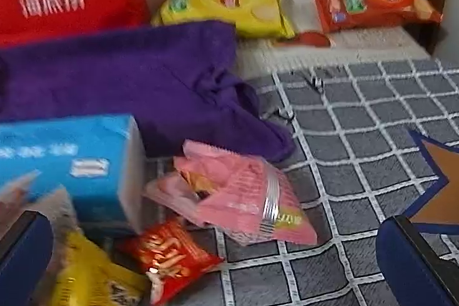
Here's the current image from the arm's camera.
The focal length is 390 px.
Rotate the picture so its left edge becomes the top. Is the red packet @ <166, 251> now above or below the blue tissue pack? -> below
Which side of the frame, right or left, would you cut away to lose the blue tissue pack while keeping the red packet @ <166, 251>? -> left
